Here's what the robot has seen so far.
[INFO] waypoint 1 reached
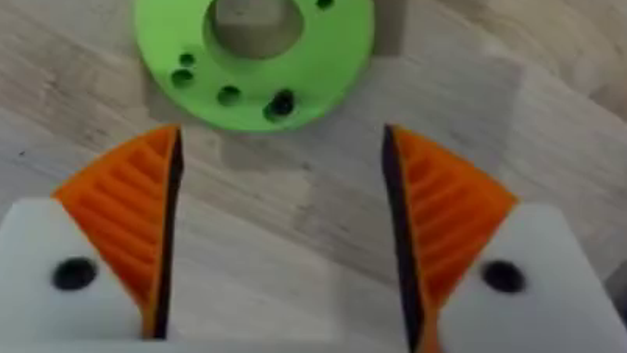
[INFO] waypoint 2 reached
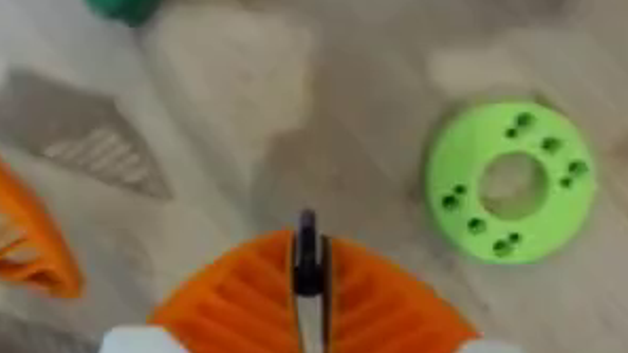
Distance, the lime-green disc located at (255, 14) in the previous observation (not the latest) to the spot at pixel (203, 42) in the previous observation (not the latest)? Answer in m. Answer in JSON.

{"estimate_m": 0.026}

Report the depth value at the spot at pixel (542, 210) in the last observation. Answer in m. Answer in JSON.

{"estimate_m": 0.413}

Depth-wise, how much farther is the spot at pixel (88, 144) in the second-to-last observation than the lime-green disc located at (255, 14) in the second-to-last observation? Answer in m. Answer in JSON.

{"estimate_m": 0.034}

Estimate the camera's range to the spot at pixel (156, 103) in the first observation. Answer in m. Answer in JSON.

{"estimate_m": 0.245}

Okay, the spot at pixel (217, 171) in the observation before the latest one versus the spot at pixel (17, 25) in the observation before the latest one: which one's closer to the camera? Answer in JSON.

{"estimate": "spot at pixel (17, 25) in the observation before the latest one"}

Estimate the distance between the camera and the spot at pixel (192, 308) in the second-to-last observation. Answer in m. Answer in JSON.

{"estimate_m": 0.319}

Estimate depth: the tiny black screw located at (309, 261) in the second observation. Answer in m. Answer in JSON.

{"estimate_m": 0.180}

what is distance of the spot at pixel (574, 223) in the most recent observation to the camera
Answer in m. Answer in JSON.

{"estimate_m": 0.415}

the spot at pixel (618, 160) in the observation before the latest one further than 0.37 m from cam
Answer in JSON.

{"estimate": false}

